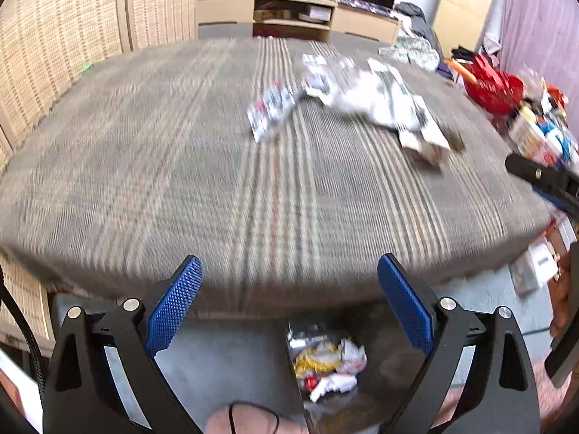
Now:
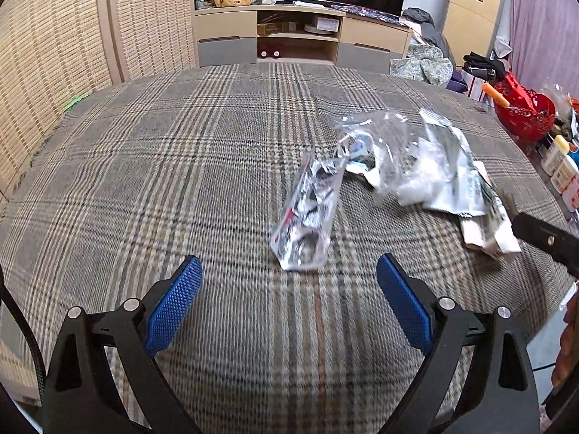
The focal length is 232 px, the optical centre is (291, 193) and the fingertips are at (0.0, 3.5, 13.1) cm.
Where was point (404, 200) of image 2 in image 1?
[348, 110]
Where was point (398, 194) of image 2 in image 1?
[343, 105]
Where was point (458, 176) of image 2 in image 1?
[393, 99]
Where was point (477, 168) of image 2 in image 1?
[413, 98]
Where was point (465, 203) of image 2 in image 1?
[402, 120]
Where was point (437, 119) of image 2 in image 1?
[383, 68]
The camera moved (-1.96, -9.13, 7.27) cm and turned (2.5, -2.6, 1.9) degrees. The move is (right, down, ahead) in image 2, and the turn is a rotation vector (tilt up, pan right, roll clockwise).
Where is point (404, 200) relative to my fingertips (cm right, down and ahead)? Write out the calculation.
Same point in image 1: (348, 110)
Lens distortion: too large to triangulate
Depth ≈ 17.0 cm
Right of the camera ≈ 9.0 cm
Down from the camera ≈ 0.5 cm
From the fingertips = (right, down, depth) - fingertips = (9.0, 0.5, 17.0) - (0.0, 3.5, 13.1) = (9.0, -3.0, 3.9) cm
Would closing now pinch that exact spot? no
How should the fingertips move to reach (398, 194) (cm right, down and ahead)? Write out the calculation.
Same point in image 1: (343, 105)
Lens distortion: too large to triangulate
Depth ≈ 16.9 cm
Right of the camera ≈ 8.5 cm
Down from the camera ≈ 0.0 cm
From the fingertips = (right, down, depth) - fingertips = (8.5, 0.0, 16.9) - (0.0, 3.5, 13.1) = (8.5, -3.5, 3.8) cm
Would closing now pinch that exact spot? no
